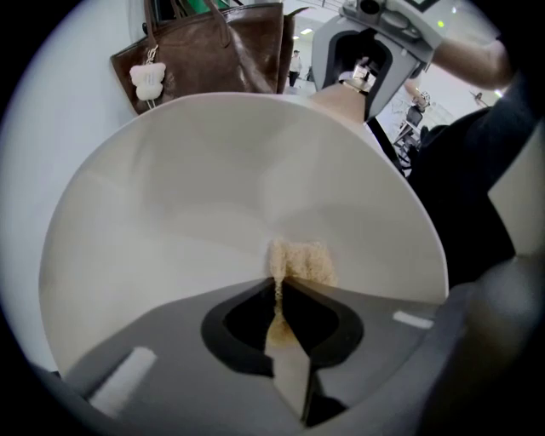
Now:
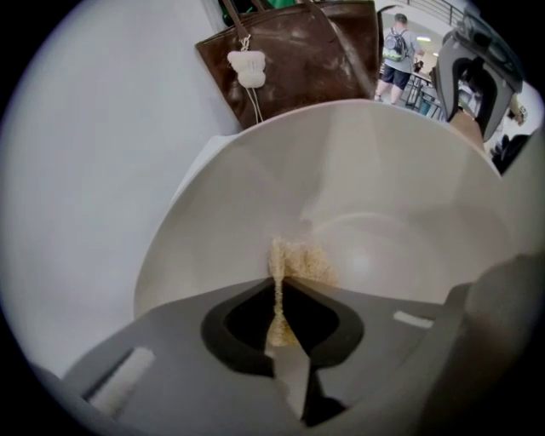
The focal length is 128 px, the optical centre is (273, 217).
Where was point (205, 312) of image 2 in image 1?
on the gripper
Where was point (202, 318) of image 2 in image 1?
on the gripper
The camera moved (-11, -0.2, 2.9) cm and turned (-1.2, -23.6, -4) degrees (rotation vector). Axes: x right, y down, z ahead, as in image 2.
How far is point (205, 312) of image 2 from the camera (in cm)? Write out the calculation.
Match in image 1: it moves with the camera, so can't triangulate
Depth: about 5.5 cm
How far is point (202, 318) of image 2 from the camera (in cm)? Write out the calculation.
Match in image 1: it moves with the camera, so can't triangulate
Depth: about 5.0 cm
